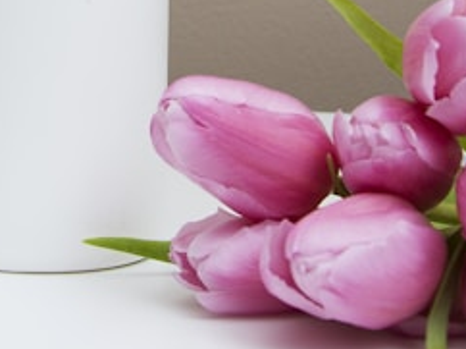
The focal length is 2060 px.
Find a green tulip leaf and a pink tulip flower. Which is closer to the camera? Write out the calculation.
Green tulip leaf: pixel (359, 22), depth: about 51.9 cm
Pink tulip flower: pixel (357, 261), depth: about 47.0 cm
Compare the depths: 47.0 < 51.9
Closer: pink tulip flower
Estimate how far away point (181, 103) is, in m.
0.506
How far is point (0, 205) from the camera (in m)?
0.554
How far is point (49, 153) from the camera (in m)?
0.551
